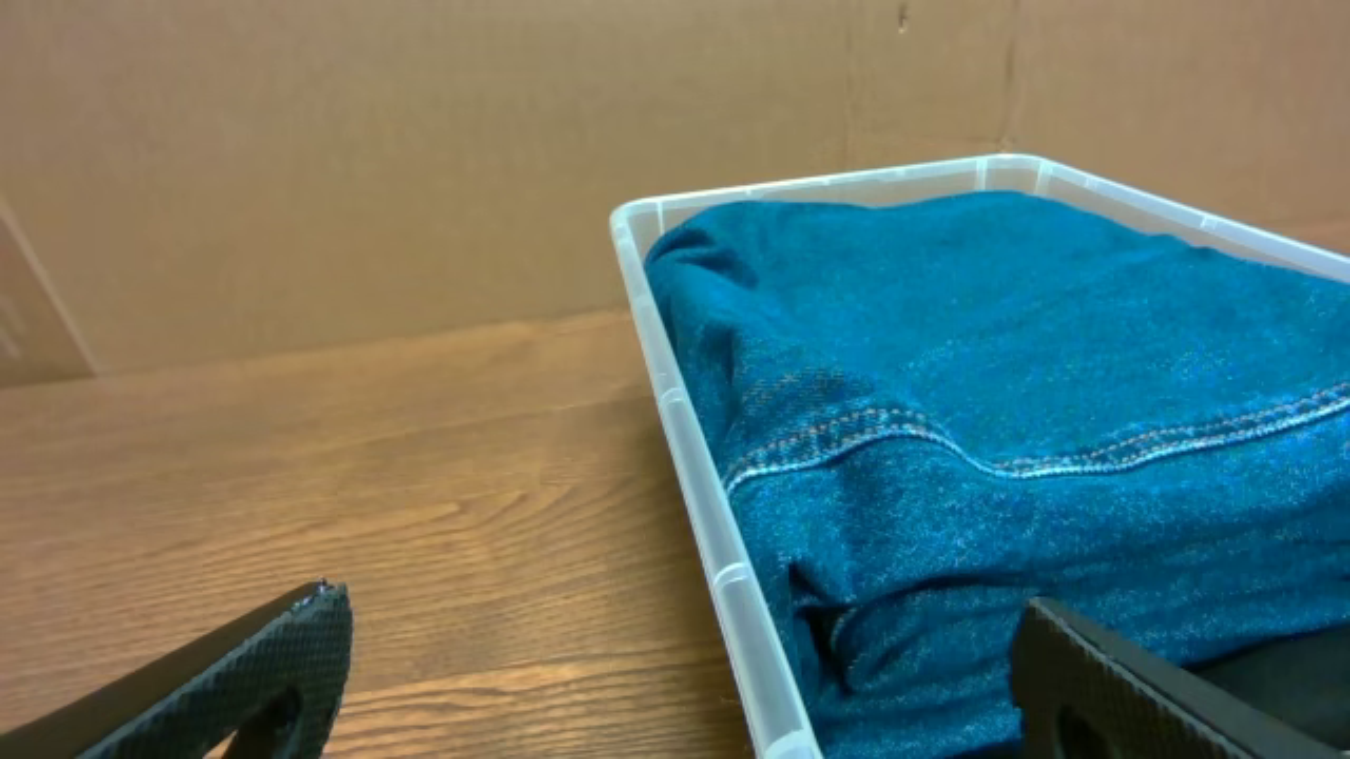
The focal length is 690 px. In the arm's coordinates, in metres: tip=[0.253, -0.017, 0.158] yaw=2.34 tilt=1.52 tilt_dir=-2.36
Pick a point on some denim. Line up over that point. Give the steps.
Denim: at (1013, 422)
Spot straight below the gripper: below the picture
Gap right in the picture ≈ 0.100 m
Gap up in the picture ≈ 0.111 m
Picture right, in the arm's axes = (cos(yaw), sin(yaw)) = (cos(2.34), sin(2.34)) = (-0.696, 0.718)
Picture up, in the arm's axes = (-sin(yaw), cos(yaw)) = (-0.718, -0.696)
Move = gap right × picture right + gap up × picture up = 0.100 × (-0.696, 0.718) + 0.111 × (-0.718, -0.696) = (-0.149, -0.005) m
Goal = tip + move = (0.253, -0.017) + (-0.149, -0.005) = (0.104, -0.022) m
Length of the move = √((-0.149)² + (-0.005)²) = 0.149 m
Lined up to begin with (within 0.02 m)? 0.149 ≥ 0.02, so no
